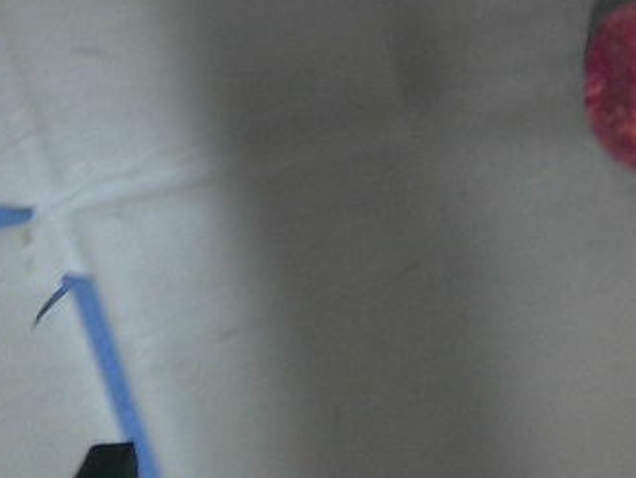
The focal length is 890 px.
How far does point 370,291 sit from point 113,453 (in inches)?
9.16

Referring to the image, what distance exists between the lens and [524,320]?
0.38 meters

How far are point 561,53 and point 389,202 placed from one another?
0.09m

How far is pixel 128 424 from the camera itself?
0.39m

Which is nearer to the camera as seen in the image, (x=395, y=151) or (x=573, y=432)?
(x=395, y=151)

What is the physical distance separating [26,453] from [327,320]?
14.1 cm

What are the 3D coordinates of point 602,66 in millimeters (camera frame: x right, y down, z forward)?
(101, -61, 315)

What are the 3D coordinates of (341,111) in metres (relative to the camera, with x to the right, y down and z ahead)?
(0.009, -0.050, 0.345)

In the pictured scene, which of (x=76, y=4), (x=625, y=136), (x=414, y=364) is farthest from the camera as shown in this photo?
(x=414, y=364)

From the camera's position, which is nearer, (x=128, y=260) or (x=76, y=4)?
(x=76, y=4)

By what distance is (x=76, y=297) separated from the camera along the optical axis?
366 mm

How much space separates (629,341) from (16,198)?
0.26 meters

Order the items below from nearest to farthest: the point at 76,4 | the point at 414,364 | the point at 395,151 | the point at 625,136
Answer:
the point at 625,136, the point at 76,4, the point at 395,151, the point at 414,364

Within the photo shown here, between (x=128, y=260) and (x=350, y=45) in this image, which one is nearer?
(x=350, y=45)

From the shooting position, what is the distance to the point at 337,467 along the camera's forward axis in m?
0.40

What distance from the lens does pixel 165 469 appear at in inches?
15.46

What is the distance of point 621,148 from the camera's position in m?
0.32

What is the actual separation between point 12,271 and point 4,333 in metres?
0.03

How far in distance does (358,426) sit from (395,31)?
0.552 ft

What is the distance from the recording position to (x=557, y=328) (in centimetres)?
37.8

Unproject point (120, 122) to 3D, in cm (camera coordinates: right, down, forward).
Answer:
(-7.6, -4.5, 34.4)

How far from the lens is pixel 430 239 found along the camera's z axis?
363 millimetres

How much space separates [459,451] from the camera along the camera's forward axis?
1.297 ft
